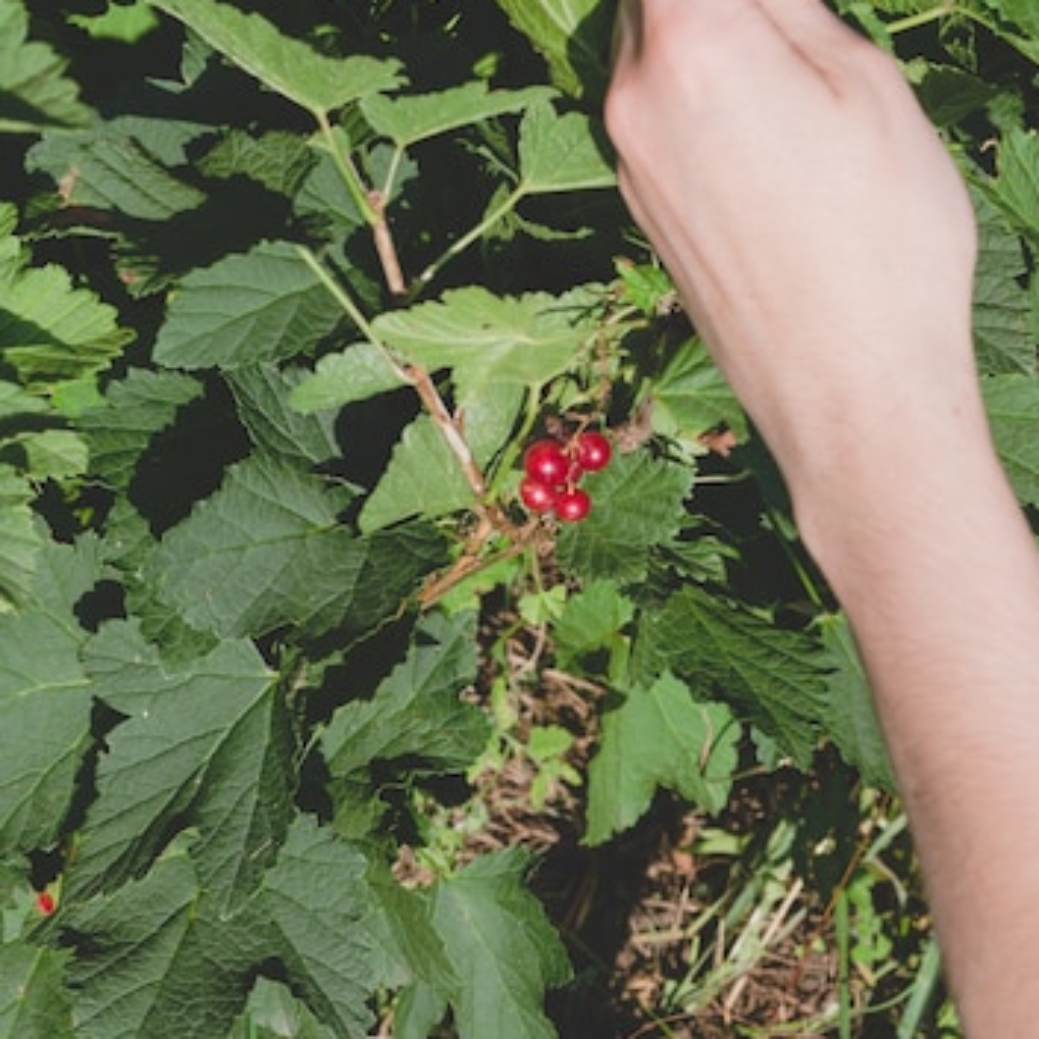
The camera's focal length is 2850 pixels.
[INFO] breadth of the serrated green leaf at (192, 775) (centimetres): 9.2
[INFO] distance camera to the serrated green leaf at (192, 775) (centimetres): 96.5
